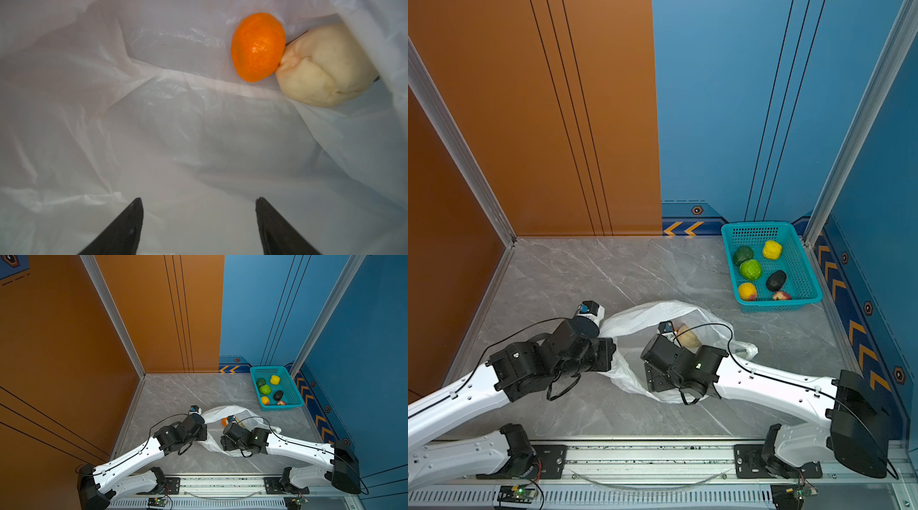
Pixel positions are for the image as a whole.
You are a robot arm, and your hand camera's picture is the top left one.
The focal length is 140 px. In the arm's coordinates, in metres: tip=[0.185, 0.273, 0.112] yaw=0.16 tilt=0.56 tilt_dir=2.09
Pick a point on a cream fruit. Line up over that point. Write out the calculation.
Cream fruit: pixel (326, 66)
Going straight down, the gripper lands at: (217, 169)
Offset right in the image ~ 0.099 m
Offset up in the image ~ 0.098 m
Image right, in the arm's axes = (cos(yaw), sin(yaw)) = (cos(0.16), sin(0.16)) = (0.987, 0.159)
Image up, in the arm's axes = (-sin(yaw), cos(yaw)) = (-0.159, 0.987)
Move = offset right * image right + offset up * image up = 0.099 * (0.987, 0.159) + 0.098 * (-0.159, 0.987) = (0.082, 0.112) m
Target = tip + move = (0.185, 0.273) + (0.082, 0.112) = (0.267, 0.385) m
Distance to move = sqrt(0.082**2 + 0.112**2) = 0.139 m
Lined up before moving (within 0.02 m)? 0.139 >= 0.02, so no
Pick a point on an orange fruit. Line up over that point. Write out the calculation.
Orange fruit: pixel (258, 46)
Going straight down, the gripper lands at: (217, 169)
Offset right in the image ~ 0.047 m
Offset up in the image ~ 0.126 m
Image right, in the arm's axes = (cos(yaw), sin(yaw)) = (cos(0.16), sin(0.16)) = (0.987, 0.159)
Image up, in the arm's axes = (-sin(yaw), cos(yaw)) = (-0.159, 0.987)
Move = offset right * image right + offset up * image up = 0.047 * (0.987, 0.159) + 0.126 * (-0.159, 0.987) = (0.026, 0.132) m
Target = tip + move = (0.185, 0.273) + (0.026, 0.132) = (0.211, 0.405) m
Distance to move = sqrt(0.026**2 + 0.132**2) = 0.135 m
Lined up before moving (within 0.02 m)? 0.135 >= 0.02, so no
